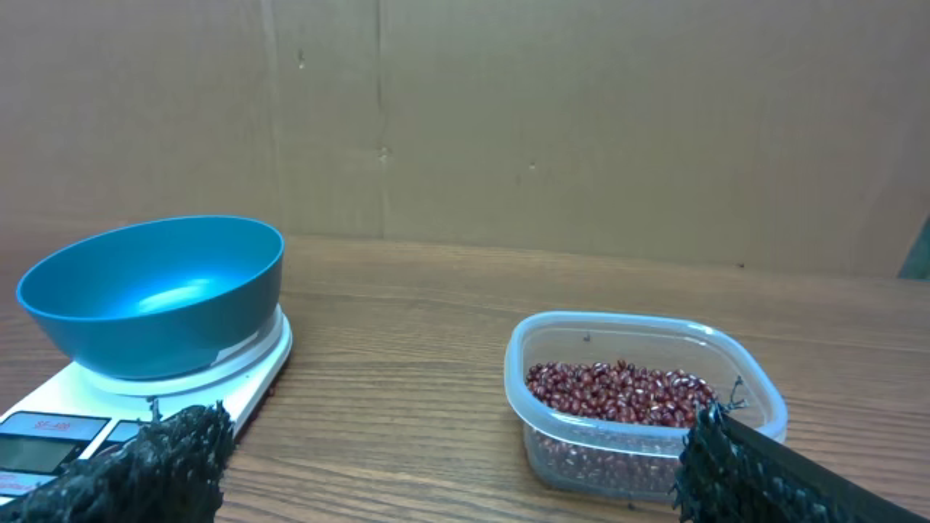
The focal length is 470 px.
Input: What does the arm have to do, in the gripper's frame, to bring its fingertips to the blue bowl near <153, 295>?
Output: left 265 millimeters, down 123 millimeters, forward 278 millimeters
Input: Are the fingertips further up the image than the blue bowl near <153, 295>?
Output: no
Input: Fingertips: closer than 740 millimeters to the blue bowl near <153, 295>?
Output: yes
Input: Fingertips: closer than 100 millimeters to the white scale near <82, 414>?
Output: no
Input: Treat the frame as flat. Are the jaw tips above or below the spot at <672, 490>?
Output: above
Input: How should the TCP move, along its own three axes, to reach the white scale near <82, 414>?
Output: left 253 millimeters, down 152 millimeters, forward 166 millimeters
